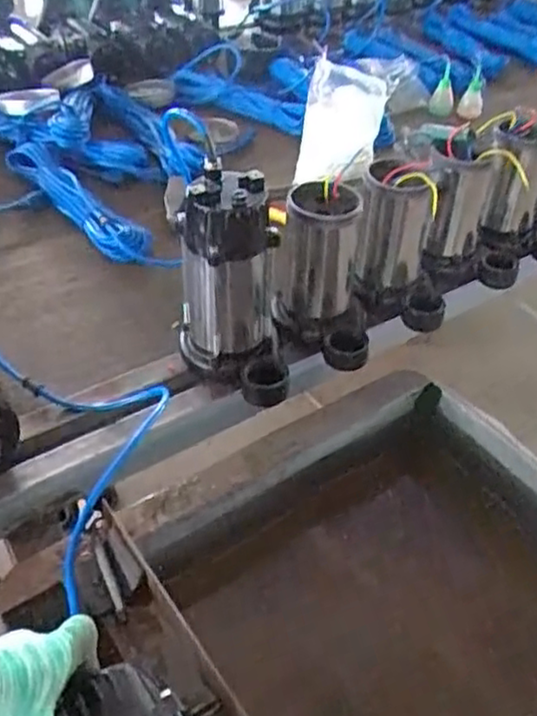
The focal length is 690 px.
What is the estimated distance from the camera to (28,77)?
59.72 inches

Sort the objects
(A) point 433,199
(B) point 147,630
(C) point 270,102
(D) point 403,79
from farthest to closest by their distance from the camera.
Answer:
(D) point 403,79, (C) point 270,102, (A) point 433,199, (B) point 147,630

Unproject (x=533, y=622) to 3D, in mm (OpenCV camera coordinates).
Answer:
(288, 287, 751)

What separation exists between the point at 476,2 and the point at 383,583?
1947mm

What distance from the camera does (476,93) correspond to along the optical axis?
1.521 m

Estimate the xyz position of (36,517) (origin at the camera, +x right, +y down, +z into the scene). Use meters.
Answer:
(-0.251, 0.172, 0.759)

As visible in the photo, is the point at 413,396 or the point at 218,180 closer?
the point at 218,180

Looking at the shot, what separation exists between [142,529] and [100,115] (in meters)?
0.980

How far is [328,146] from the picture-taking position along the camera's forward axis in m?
1.179

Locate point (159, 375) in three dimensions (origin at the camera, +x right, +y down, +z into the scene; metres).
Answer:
(-0.137, 0.022, 0.874)

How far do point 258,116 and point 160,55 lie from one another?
44.3cm

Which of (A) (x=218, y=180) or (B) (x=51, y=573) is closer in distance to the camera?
(B) (x=51, y=573)

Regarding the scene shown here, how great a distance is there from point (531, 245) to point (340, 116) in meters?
0.374

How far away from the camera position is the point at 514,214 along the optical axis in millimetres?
1101

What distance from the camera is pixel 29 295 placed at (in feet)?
3.306

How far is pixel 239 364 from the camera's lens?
84.8 cm

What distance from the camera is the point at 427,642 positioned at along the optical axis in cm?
76.8

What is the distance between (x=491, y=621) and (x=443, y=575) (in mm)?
68

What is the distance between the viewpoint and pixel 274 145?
1.327 metres

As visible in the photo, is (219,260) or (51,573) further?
(219,260)

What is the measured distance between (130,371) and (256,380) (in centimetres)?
16.3

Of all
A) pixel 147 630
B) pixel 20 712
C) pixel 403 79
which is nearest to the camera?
pixel 20 712

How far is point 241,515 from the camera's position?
2.669 feet
